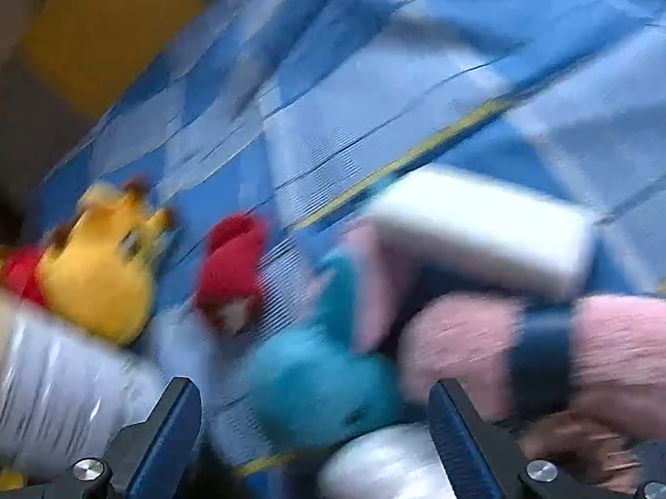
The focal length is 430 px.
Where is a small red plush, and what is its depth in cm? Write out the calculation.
Pixel: (227, 296)
Edges: (199, 268), (259, 276)
Size in pixels = √((259 - 199)² + (276 - 268)²) = 61 px
Real size ≈ 4.2 cm
Distance from the camera = focal length · real size / size in pixels = 430 · 4.2 / 61 = 29.6 cm
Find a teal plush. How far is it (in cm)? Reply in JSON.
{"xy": [316, 393], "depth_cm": 16.7}
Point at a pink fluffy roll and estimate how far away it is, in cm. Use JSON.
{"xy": [643, 355], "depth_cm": 10.9}
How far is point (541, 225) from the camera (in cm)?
16.4
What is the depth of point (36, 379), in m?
0.229
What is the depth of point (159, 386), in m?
0.321
